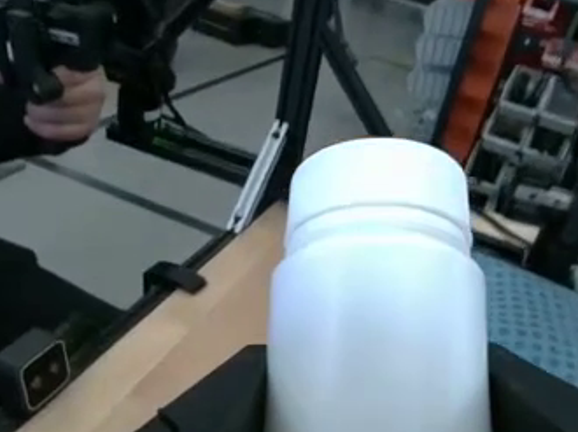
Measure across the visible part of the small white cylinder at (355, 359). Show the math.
True size ≈ 3.6 cm
Edges: (267, 359), (487, 359)
Apparent size = 487 - 267 = 220 px
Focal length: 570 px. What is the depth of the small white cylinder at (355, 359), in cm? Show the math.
Distance from the camera = focal length * true size / apparent size = 570 * 3.6 / 220 = 9.3 cm
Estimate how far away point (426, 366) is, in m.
0.086
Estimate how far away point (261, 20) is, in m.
3.537
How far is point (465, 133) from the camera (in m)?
2.298
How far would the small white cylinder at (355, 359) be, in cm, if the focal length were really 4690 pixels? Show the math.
Distance from the camera = focal length * true size / apparent size = 4690 * 3.6 / 220 = 76.7 cm
